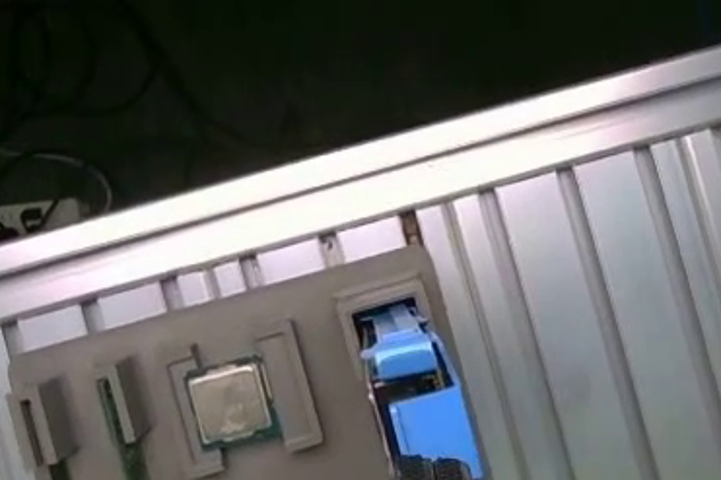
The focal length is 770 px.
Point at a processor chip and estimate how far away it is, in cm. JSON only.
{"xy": [232, 401], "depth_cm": 34.9}
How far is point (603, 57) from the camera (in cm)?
121.5
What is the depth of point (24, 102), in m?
1.209
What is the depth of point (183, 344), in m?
0.353
